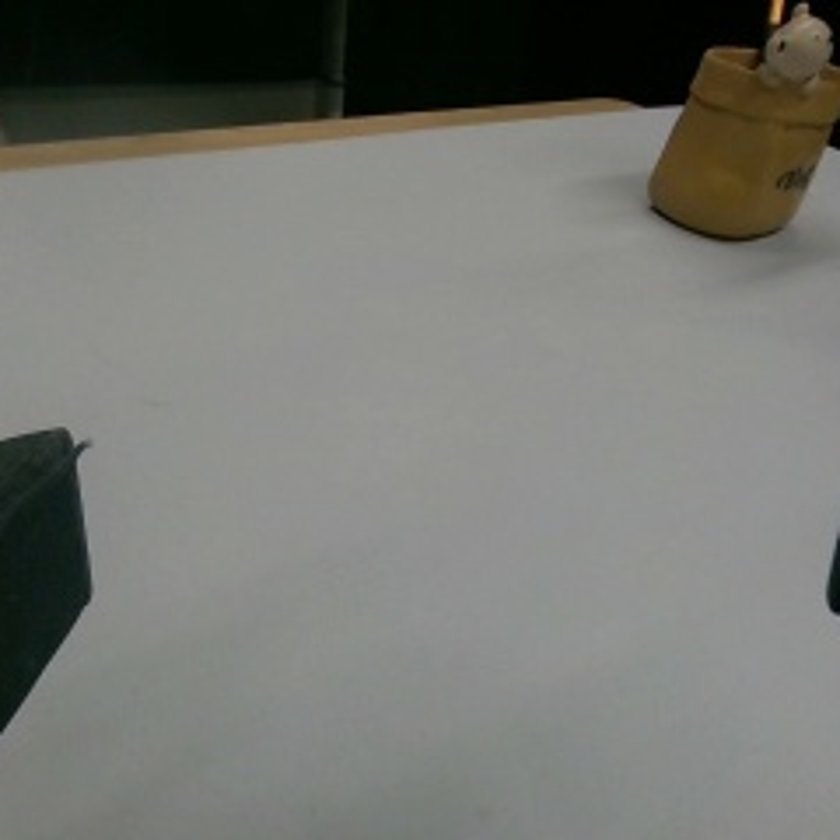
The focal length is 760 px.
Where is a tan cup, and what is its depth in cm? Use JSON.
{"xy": [750, 134], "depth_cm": 35.5}
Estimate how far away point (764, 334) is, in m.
0.310
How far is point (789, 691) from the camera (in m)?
0.170
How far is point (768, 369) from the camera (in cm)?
28.6
